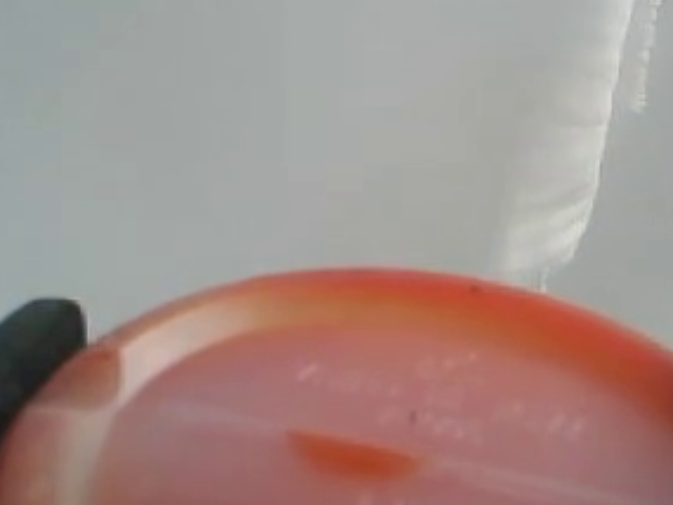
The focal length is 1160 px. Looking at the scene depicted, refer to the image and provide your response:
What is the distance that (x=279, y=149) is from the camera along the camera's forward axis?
0.467 meters

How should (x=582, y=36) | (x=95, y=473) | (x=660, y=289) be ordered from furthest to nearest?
(x=660, y=289)
(x=582, y=36)
(x=95, y=473)

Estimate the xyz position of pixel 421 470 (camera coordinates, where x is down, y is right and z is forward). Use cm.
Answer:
(1.8, 0.7, 9.8)

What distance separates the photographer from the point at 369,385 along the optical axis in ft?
0.345

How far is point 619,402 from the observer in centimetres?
10.7

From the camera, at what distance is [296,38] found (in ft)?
1.420

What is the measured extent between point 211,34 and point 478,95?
102 mm

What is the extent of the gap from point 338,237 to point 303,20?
103 mm

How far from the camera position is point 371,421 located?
0.334 ft

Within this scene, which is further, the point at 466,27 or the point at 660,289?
the point at 660,289

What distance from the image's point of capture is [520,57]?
0.417 meters

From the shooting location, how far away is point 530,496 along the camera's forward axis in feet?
0.319

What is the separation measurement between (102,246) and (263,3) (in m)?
0.122

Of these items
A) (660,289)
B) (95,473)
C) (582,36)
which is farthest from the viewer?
(660,289)

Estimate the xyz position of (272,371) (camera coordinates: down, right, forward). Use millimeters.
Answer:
(10, -6, 105)

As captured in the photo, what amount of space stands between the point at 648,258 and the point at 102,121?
0.333 m

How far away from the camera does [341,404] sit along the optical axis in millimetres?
103

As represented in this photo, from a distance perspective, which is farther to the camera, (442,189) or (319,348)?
(442,189)

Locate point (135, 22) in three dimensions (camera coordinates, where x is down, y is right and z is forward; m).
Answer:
(-0.084, -0.073, 0.422)

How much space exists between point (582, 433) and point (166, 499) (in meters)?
0.036

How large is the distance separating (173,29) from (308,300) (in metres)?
0.331

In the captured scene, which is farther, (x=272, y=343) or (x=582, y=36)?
(x=582, y=36)

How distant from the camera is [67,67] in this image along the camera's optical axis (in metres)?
0.424
